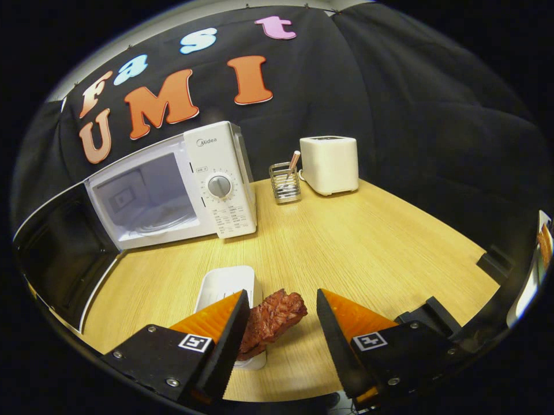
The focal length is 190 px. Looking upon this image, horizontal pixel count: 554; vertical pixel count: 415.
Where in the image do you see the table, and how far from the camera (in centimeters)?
(371,242), 26.9 centimeters

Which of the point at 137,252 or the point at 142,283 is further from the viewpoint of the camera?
the point at 137,252

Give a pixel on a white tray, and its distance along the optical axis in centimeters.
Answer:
[221,285], 21.8 centimeters

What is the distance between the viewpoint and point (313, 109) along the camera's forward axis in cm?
64.7

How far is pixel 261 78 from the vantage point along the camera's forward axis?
1.829ft

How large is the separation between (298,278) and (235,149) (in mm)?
242

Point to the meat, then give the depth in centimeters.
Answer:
(270, 323), 11.2 centimeters

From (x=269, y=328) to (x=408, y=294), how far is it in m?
0.176

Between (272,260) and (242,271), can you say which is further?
(272,260)

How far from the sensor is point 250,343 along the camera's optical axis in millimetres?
100

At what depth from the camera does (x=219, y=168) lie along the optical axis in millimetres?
278

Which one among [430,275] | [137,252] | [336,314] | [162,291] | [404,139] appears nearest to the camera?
[336,314]

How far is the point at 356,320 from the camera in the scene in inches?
3.23

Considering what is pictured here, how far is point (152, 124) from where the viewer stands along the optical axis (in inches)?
22.10

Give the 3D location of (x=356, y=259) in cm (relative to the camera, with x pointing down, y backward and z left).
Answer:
(8.7, -24.3, -11.7)

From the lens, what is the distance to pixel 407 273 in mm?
188

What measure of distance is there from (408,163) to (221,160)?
0.690m

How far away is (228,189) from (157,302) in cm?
24.9

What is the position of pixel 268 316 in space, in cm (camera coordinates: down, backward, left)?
(9.5, -11.9, 0.7)

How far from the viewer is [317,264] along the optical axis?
254 mm

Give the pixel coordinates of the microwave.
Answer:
(187, 184)
